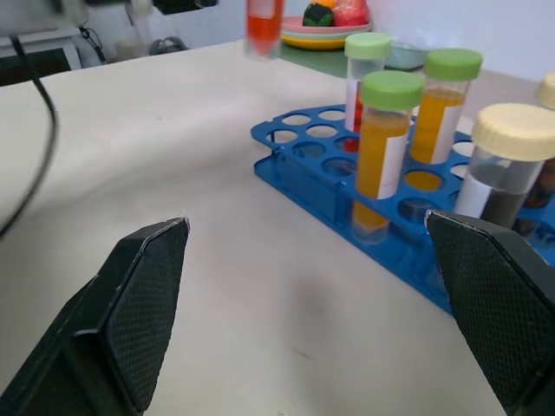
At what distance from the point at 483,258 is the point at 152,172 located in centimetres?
32.2

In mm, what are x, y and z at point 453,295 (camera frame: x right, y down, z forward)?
(45, 22, 86)

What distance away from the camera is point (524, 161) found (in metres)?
0.15

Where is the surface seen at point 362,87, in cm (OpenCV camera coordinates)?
(5.3, -7.1, 20.4)

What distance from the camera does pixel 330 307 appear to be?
0.21 metres

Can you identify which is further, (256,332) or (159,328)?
(256,332)

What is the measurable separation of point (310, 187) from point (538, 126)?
0.16m

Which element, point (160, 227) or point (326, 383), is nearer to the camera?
point (160, 227)

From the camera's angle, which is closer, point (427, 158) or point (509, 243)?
point (509, 243)

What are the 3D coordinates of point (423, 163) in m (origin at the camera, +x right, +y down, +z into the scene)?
(0.113, -0.032, 0.258)

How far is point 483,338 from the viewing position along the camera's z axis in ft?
0.24

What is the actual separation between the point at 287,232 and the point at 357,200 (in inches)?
2.46

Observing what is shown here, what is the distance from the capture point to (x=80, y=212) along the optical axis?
0.30m

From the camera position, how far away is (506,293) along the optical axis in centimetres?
6.6

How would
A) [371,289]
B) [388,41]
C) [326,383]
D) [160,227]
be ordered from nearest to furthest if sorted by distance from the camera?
[160,227] < [326,383] < [371,289] < [388,41]

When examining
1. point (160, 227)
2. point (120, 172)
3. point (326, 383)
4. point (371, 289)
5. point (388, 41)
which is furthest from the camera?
point (120, 172)

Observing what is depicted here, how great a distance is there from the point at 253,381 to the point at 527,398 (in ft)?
0.45

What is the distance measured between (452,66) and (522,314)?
8.04 inches

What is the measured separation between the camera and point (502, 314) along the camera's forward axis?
6.7 centimetres

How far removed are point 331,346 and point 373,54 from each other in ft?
0.71

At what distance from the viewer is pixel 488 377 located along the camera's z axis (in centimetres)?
7.1

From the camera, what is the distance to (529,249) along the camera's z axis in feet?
0.22

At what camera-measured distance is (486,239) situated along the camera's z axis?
73 mm
